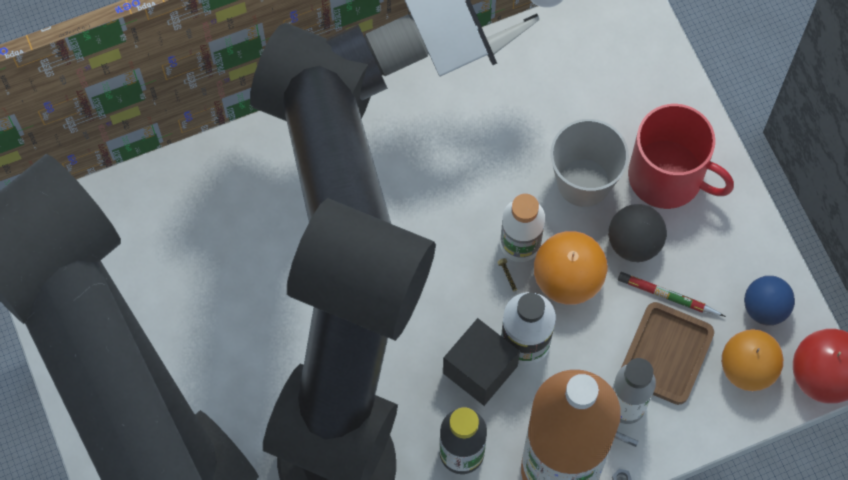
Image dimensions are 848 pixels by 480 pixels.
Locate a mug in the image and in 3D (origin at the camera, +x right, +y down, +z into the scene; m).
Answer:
[675, 152], at (0.297, -0.103, 2.189)

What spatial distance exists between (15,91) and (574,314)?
0.688m

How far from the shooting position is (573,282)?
2.062m

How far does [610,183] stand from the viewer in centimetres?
209.0

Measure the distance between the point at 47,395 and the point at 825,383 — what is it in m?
0.864

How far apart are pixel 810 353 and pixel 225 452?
64.7cm

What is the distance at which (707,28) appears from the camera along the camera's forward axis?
10.279 ft

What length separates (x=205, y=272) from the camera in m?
2.139

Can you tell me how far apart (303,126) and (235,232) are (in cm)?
31.1

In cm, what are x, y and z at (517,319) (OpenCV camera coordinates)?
(10.1, 8.6, 200.9)

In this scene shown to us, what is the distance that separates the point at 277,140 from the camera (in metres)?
2.199

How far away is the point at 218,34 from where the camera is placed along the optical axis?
2.190 metres

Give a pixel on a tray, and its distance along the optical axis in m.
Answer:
[671, 349], 2.102 m

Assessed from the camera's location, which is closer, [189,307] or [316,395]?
[316,395]

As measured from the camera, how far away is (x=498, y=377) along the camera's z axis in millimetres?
2036

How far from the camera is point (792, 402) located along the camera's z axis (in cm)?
208.3

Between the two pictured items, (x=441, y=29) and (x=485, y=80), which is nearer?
(x=441, y=29)

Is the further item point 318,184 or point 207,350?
point 207,350

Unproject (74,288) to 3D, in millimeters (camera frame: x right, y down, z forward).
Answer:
(-281, 39, 1489)
